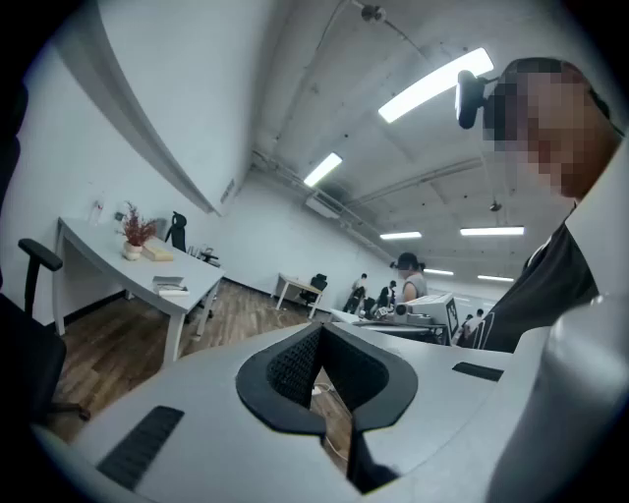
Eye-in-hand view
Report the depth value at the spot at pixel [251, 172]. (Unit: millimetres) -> Roughly 3595mm from the viewpoint.
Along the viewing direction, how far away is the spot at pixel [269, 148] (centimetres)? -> That's 274.8cm.
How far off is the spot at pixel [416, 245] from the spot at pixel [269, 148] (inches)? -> 231.0in or so.
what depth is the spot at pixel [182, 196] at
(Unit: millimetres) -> It's 1495mm away.
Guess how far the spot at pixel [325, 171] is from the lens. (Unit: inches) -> It's 96.6in away.
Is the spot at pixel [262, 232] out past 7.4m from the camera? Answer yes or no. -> no
